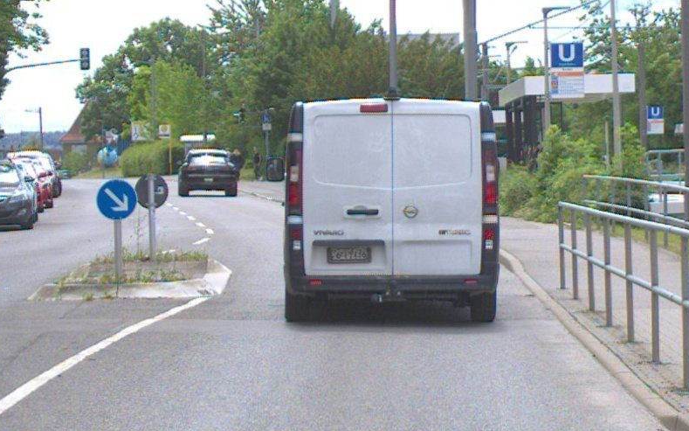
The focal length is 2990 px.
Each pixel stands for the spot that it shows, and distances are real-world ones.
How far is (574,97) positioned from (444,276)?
40592 millimetres

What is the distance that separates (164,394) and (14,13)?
51749 mm

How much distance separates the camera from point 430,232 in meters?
24.7

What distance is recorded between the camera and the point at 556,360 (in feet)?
70.5

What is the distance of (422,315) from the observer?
88.0 ft

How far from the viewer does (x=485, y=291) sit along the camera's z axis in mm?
24575

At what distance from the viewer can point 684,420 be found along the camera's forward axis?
53.8 feet

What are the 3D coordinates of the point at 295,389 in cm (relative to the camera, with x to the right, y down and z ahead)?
(-30, 107, 1857)

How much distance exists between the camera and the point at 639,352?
71.4 feet

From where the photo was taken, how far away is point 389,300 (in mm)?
24685

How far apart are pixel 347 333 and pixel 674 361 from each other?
14.0ft

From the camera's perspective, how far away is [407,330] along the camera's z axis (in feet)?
81.4

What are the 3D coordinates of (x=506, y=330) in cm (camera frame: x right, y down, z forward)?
(135, 95, 2490)

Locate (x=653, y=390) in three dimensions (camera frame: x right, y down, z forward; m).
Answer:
(1.93, 1.09, 18.75)

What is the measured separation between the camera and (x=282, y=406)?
1774 cm
